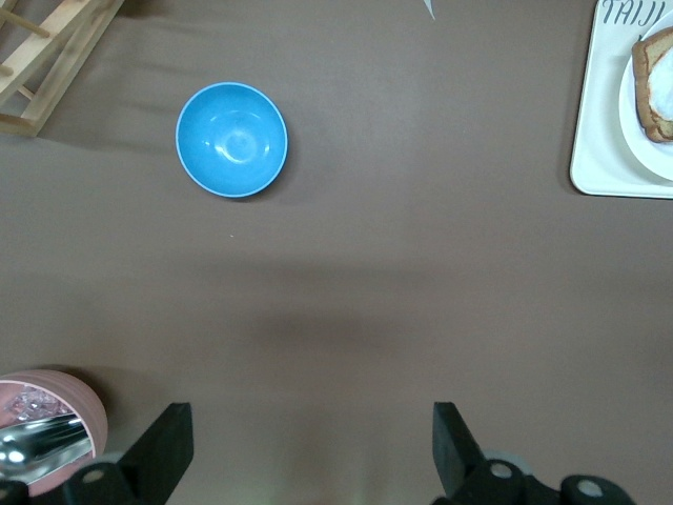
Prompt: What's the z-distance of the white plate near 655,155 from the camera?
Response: It's 0.551 meters away.

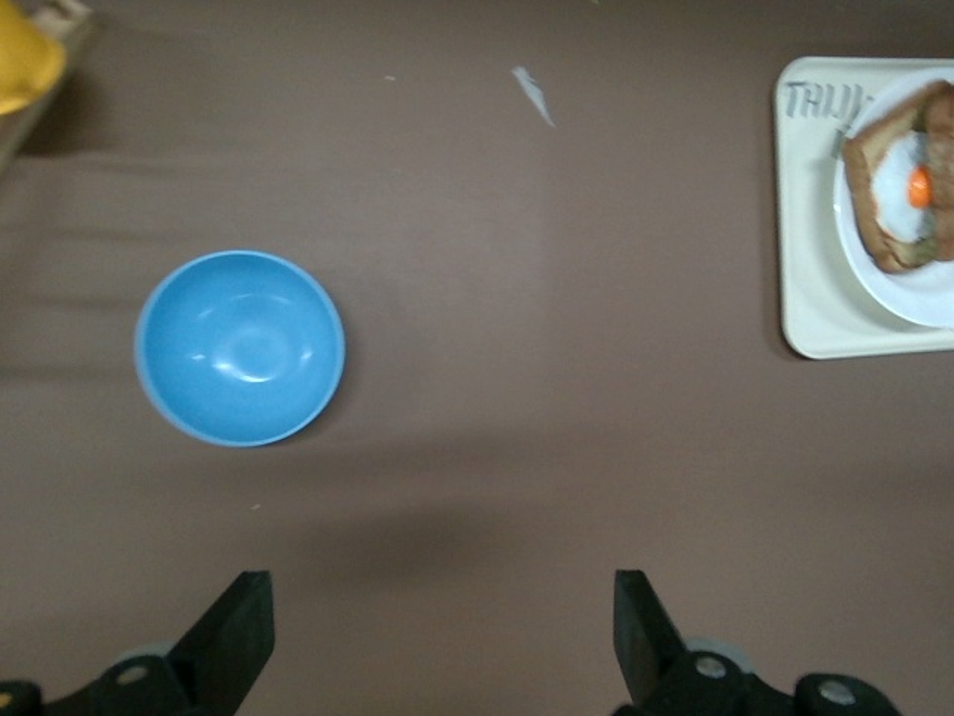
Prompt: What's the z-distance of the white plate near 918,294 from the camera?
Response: It's 0.540 meters away.

